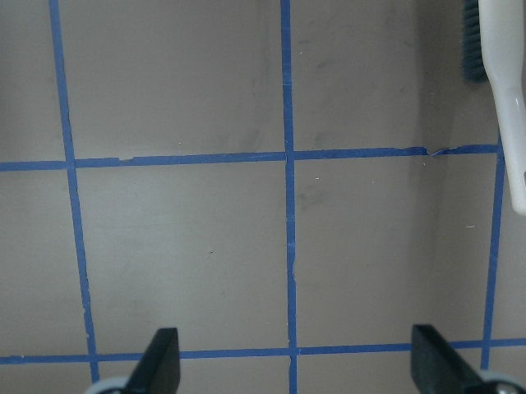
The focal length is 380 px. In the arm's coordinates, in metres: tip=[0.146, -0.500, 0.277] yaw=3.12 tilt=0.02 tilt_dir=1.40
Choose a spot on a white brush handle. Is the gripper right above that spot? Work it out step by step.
White brush handle: at (501, 16)
Spot straight below the gripper: (276, 220)
Error right in the picture ~ 0.210 m
Error up in the picture ~ 0.202 m
Picture right, in the arm's axes = (cos(yaw), sin(yaw)) = (cos(3.12), sin(3.12)) = (-1.000, 0.022)
Picture up, in the arm's axes = (-sin(yaw), cos(yaw)) = (-0.022, -1.000)
Move = error right * picture right + error up * picture up = 0.210 * (-1.000, 0.022) + 0.202 * (-0.022, -1.000) = (-0.214, -0.197) m
Goal = tip + move = (0.146, -0.500) + (-0.214, -0.197) = (-0.068, -0.697) m
Length of the move = sqrt((-0.214)**2 + (-0.197)**2) = 0.291 m
Lined up (within 0.02 m)? 0.291 >= 0.02, so no
